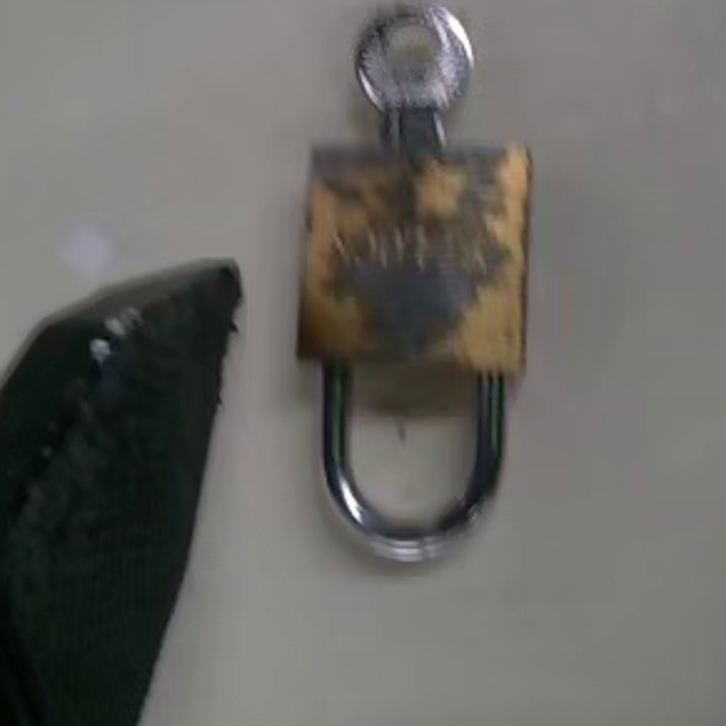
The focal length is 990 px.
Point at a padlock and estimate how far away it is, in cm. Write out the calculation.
Pixel: (417, 243)
Endpoints: (405, 560), (422, 6)
Size in the image = sqrt((422 - 405)^2 + (560 - 6)^2) = 554 px
True size ≈ 5.7 cm
Depth = focal length * true size / size in the image = 990 * 5.7 / 554 = 10.2 cm
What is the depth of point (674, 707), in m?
0.093
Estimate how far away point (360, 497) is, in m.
0.097
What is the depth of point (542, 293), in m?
0.100
